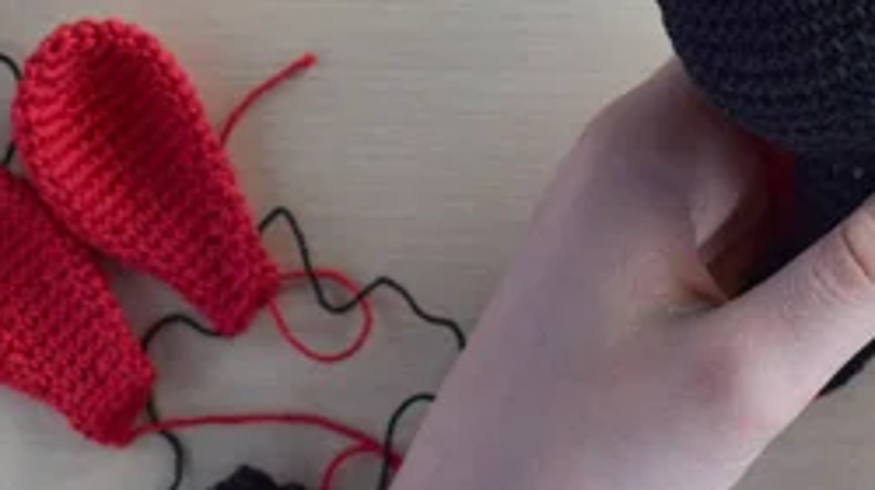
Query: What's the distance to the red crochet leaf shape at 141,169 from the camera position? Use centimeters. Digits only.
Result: 58.2
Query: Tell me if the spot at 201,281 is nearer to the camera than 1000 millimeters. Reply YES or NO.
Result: YES
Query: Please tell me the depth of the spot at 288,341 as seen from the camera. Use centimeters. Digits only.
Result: 57.8
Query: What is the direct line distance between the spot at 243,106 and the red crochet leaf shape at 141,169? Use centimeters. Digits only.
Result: 2.6
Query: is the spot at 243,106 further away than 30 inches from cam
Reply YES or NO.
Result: NO
